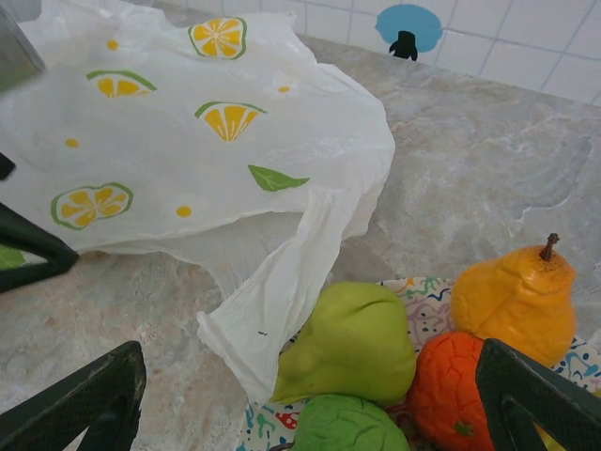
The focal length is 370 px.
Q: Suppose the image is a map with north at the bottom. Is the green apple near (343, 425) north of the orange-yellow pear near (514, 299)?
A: yes
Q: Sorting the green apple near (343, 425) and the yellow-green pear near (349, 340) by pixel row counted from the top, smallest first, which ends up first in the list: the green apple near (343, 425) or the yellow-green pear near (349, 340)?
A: the yellow-green pear
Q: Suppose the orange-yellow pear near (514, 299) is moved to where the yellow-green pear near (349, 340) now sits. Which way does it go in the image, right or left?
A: left
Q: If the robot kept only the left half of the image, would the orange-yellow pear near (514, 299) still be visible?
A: no
